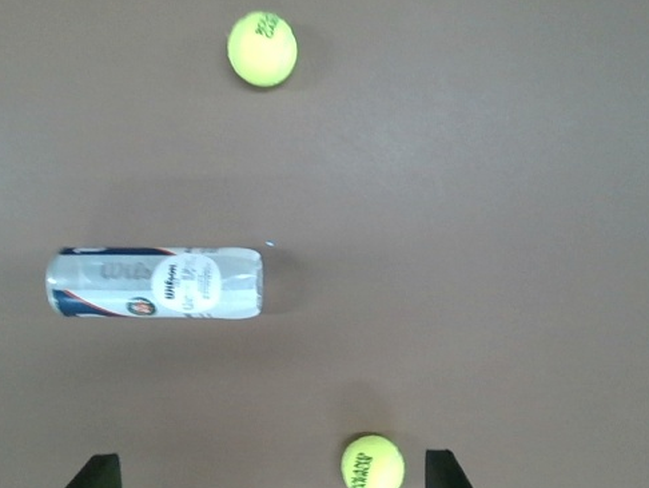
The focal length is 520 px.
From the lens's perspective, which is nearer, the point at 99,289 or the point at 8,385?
the point at 99,289

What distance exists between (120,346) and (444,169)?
1.373ft

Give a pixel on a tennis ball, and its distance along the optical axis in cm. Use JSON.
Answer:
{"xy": [373, 467], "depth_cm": 54.3}

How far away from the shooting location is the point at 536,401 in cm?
59.8

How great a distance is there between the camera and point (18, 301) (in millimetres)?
581

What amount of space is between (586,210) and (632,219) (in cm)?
5.2

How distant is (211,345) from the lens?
0.59 metres

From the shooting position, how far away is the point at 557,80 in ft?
1.85

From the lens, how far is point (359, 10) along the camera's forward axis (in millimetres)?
555

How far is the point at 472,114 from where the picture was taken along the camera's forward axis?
56.6cm

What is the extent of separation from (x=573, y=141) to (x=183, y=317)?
473 mm

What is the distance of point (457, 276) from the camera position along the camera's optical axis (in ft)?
1.91

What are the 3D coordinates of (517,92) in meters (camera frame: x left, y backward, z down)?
(-0.205, -0.564, -0.160)

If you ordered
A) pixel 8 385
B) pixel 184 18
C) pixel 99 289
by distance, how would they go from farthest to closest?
pixel 8 385 → pixel 184 18 → pixel 99 289

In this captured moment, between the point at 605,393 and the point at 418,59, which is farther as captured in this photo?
the point at 605,393

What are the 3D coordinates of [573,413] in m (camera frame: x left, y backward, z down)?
(-0.291, -0.600, 0.199)

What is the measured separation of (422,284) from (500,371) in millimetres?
137

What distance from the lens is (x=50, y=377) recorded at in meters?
0.59
